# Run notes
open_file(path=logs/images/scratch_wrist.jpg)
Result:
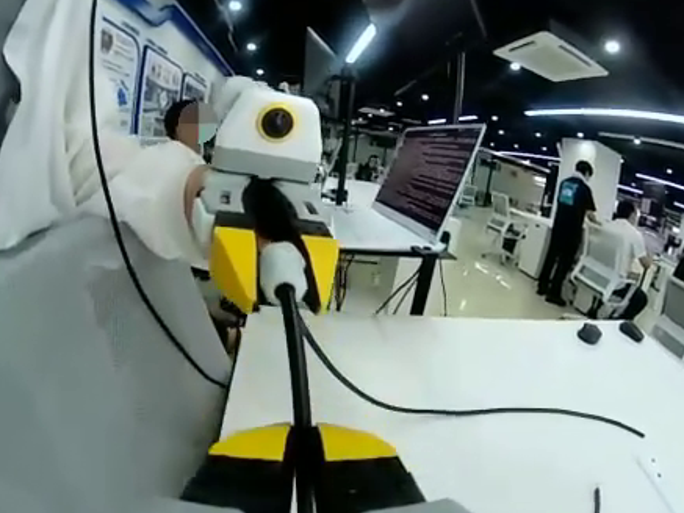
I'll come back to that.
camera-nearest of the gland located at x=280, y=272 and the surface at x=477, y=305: the gland located at x=280, y=272
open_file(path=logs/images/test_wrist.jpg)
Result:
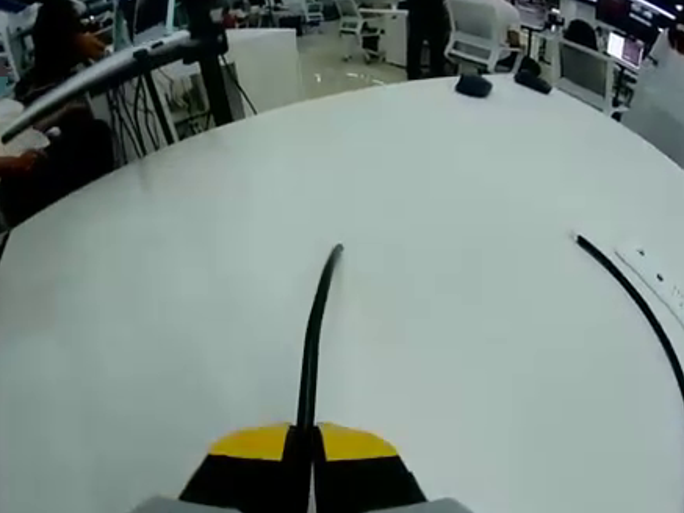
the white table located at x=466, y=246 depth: 0.24 m
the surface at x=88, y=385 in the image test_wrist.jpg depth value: 0.15 m
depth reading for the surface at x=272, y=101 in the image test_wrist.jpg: 1.75 m
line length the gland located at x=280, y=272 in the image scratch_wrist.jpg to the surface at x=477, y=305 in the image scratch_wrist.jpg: 2.92 m
